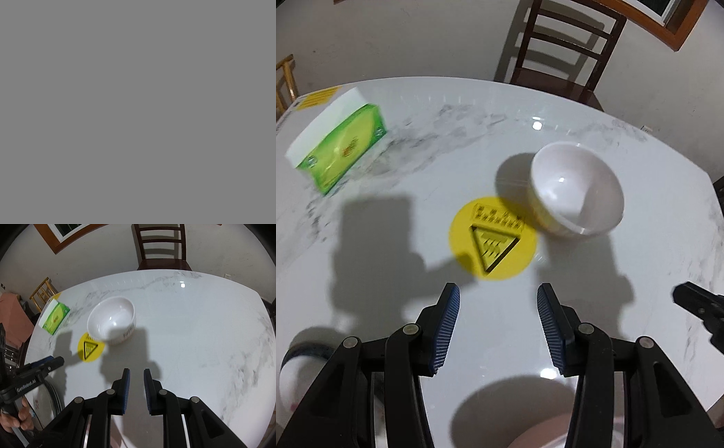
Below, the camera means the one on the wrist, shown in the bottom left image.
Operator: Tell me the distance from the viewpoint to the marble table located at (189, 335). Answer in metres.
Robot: 0.219
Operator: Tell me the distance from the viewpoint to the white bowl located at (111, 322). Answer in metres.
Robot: 0.282
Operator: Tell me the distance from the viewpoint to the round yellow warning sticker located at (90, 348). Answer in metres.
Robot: 0.269
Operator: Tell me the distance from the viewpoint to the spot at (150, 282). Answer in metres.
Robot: 0.309
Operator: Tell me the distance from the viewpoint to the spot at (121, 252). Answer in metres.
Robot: 0.666
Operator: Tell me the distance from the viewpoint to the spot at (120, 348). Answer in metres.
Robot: 0.247
